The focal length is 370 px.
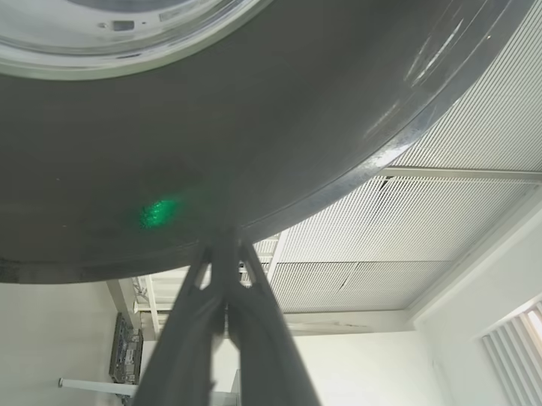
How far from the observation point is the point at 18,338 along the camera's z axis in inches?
38.84

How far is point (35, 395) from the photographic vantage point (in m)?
1.08

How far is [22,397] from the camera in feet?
3.30

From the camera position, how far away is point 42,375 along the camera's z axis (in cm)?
113.5
